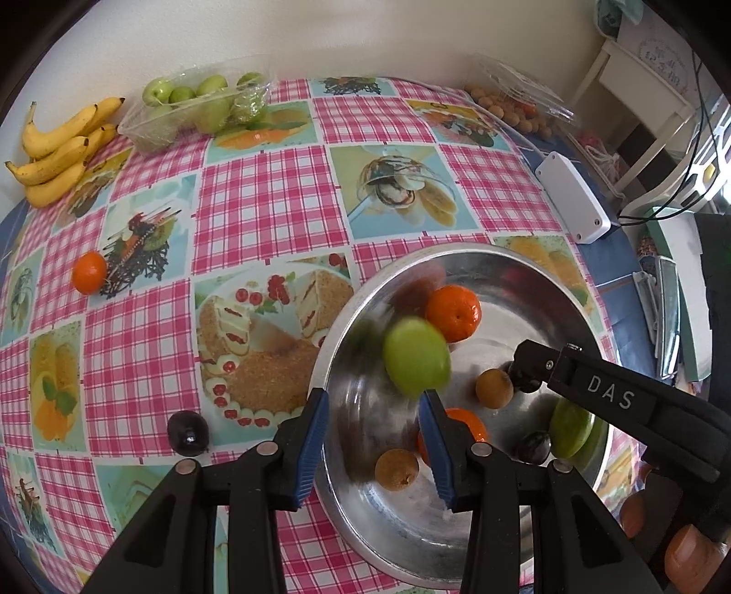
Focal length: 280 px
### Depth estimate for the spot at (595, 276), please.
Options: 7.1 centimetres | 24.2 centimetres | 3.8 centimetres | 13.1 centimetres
24.2 centimetres

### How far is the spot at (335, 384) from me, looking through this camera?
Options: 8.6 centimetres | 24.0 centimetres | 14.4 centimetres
14.4 centimetres

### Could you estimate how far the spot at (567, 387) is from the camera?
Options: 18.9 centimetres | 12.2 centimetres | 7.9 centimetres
12.2 centimetres

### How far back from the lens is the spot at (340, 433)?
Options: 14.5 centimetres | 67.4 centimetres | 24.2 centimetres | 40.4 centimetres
14.5 centimetres

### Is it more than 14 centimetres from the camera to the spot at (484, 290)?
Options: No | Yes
Yes

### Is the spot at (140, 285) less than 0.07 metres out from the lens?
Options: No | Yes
No

